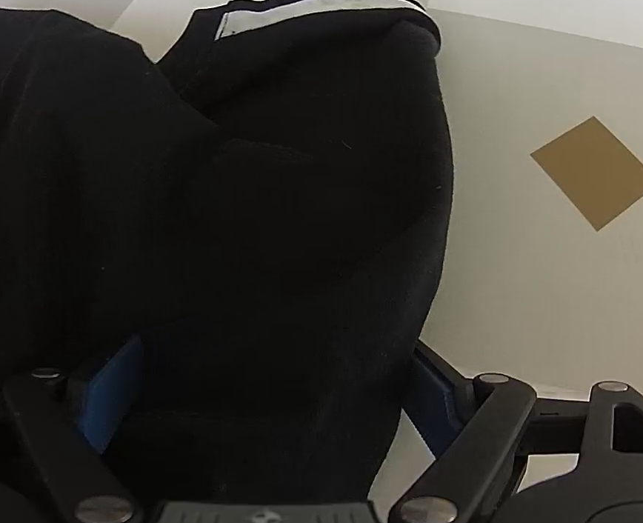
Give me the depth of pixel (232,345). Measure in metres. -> 0.123
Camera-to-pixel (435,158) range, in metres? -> 0.144
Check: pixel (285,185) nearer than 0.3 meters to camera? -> Yes
